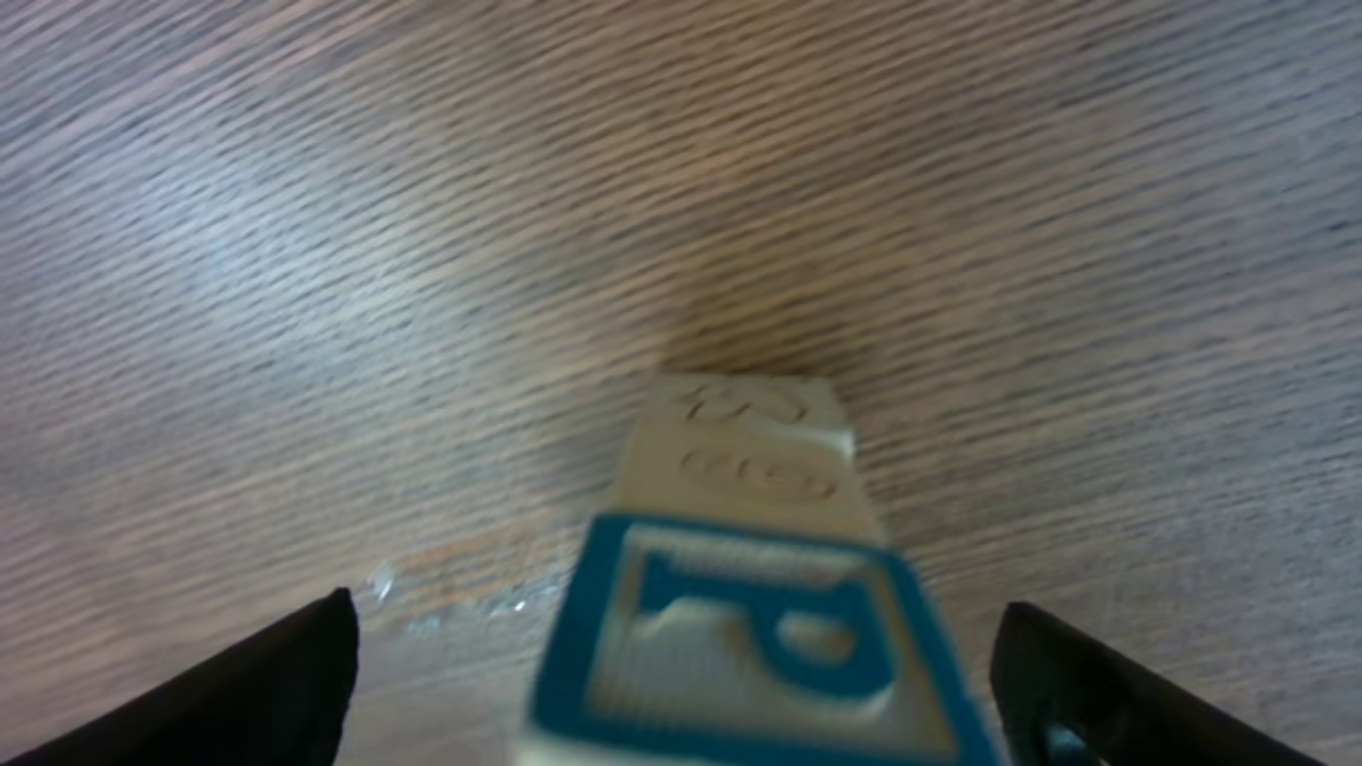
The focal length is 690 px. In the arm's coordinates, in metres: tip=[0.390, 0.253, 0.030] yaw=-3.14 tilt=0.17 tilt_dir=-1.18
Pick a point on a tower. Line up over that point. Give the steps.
Tower: at (737, 564)
Spot straight below the gripper: (688, 508)
Offset right in the image ~ 0.008 m
Offset up in the image ~ 0.028 m (measured in the arm's xy plane; from this camera angle, the point appears below the landing spot)
Image right, in the arm's axes = (cos(yaw), sin(yaw)) = (cos(-3.14), sin(-3.14)) = (-1.000, -0.002)
Image up, in the arm's axes = (-sin(yaw), cos(yaw)) = (0.002, -1.000)
Move = offset right * image right + offset up * image up = 0.008 * (-1.000, -0.002) + 0.028 * (0.002, -1.000) = (-0.008, -0.028) m
New position = tip + move = (0.390, 0.253) + (-0.008, -0.028) = (0.382, 0.225) m
Distance to move = sqrt((-0.008)**2 + (-0.028)**2) = 0.029 m
Lined up already (within 0.02 m)? 0.029 >= 0.02, so no
